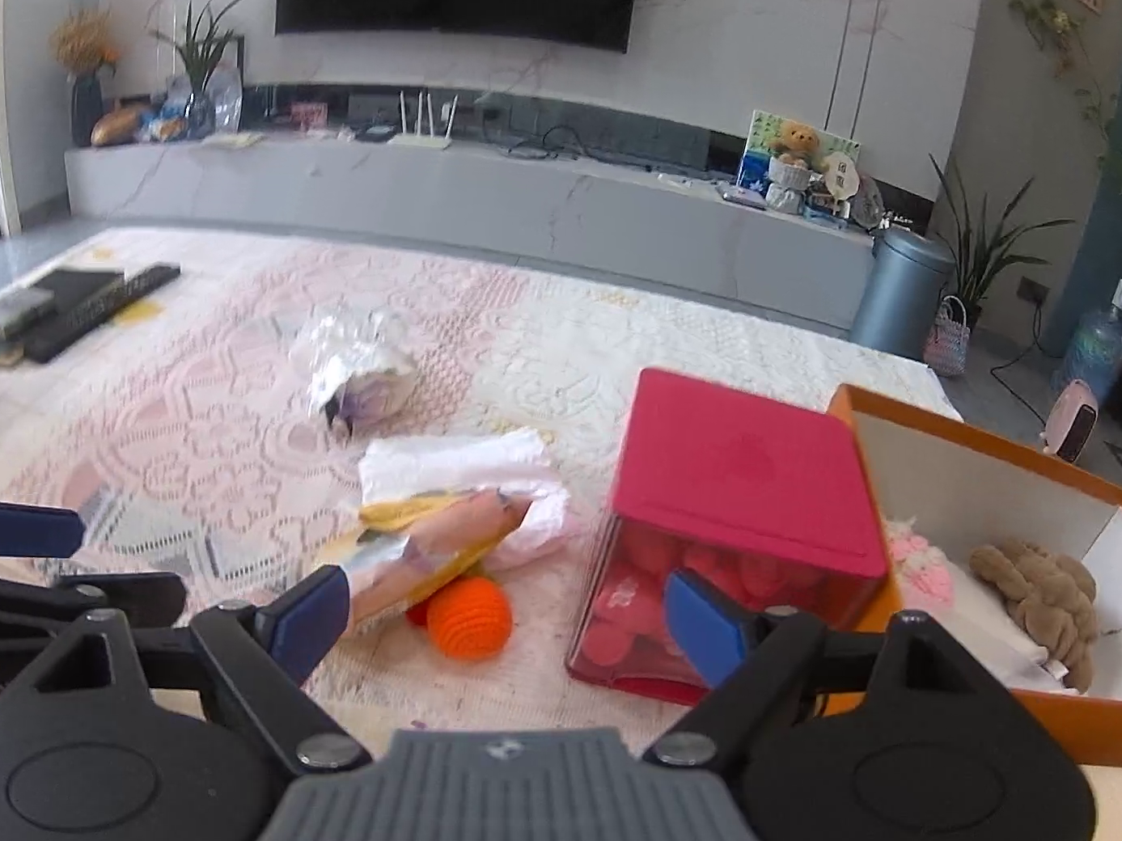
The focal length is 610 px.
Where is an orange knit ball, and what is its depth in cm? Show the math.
Position in the image: (470, 619)
Opposite edges: (443, 586), (493, 657)
Size in pixels = sqrt((493 - 443)**2 + (657 - 586)**2) = 87 px
True size ~ 4.1 cm
Distance = focal length * true size / size in pixels = 610 * 4.1 / 87 = 28.7 cm
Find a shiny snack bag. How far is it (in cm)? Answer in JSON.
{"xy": [421, 558], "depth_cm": 25.9}
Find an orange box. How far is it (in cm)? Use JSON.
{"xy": [1005, 453], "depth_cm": 30.0}
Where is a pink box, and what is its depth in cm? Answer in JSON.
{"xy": [737, 525], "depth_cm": 21.6}
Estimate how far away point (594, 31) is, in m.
1.499
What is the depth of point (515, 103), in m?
1.768
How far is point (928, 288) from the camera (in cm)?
137.3
